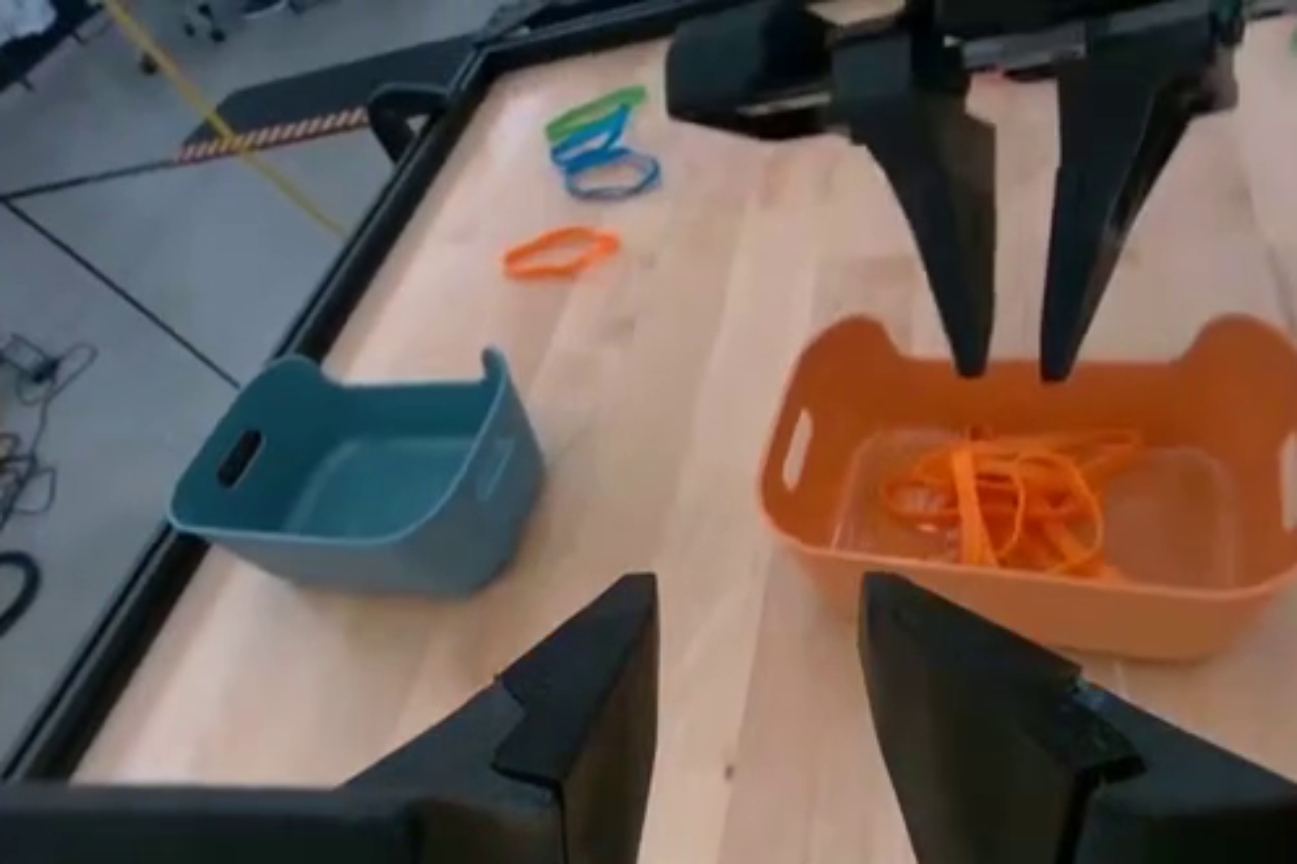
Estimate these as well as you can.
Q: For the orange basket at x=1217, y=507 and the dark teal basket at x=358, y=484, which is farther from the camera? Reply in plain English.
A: The dark teal basket is the farther one.
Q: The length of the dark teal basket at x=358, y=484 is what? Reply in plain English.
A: Probably 0.162 m.
